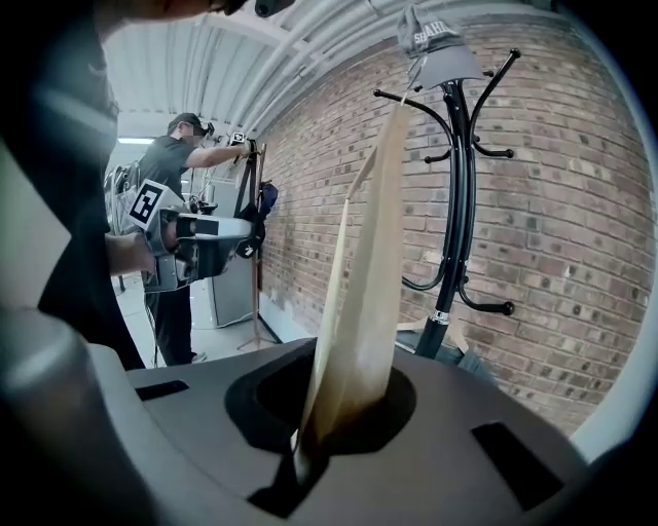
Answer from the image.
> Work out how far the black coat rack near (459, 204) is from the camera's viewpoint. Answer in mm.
I'd say 248 millimeters.
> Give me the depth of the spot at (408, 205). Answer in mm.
588 millimeters from the camera.
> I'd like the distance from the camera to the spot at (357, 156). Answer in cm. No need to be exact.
The camera is 74 centimeters from the spot at (357, 156).
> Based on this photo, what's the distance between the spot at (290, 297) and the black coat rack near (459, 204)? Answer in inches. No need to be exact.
51 inches
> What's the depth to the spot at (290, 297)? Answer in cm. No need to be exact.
Maybe 131 centimeters.
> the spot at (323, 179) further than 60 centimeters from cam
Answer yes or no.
Yes
